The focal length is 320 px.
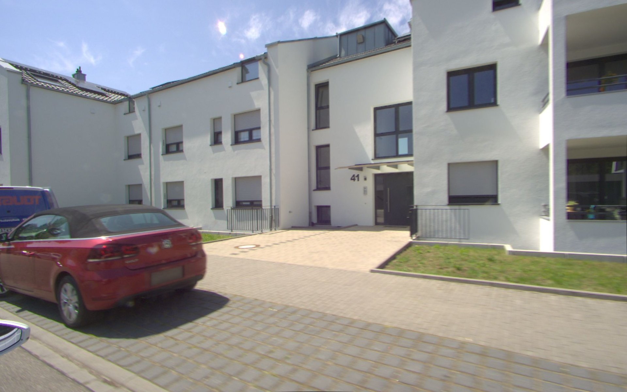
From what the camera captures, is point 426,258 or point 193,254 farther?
point 426,258

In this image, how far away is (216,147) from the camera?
50.9ft

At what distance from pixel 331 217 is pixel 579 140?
9.47 m

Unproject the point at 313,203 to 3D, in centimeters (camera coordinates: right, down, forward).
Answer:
(0, 6, 1563)

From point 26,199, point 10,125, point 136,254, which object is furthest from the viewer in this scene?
point 10,125

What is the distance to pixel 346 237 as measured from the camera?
1093 cm

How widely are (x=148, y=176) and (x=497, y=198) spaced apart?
57.4ft

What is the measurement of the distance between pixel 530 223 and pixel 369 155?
668 cm

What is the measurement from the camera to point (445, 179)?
10.3 m

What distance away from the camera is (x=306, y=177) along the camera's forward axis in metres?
15.3

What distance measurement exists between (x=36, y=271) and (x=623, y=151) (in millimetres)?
13673

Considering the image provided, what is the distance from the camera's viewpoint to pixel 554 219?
25.9 ft

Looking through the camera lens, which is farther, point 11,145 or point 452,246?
point 11,145

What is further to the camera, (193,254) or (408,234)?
(408,234)

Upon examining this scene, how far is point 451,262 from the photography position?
266 inches

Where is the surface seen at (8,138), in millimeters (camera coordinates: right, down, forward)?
(-15339, -3066, 16070)

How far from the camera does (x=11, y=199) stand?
7468 millimetres

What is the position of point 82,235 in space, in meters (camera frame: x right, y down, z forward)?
(-2.90, 0.41, 4.02)

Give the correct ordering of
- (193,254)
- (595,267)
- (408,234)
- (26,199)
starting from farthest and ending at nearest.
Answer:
(408,234) → (26,199) → (595,267) → (193,254)

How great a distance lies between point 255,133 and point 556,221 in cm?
1155

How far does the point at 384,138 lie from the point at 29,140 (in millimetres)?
17936

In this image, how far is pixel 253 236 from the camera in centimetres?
1184

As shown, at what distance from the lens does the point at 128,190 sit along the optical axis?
1975 centimetres
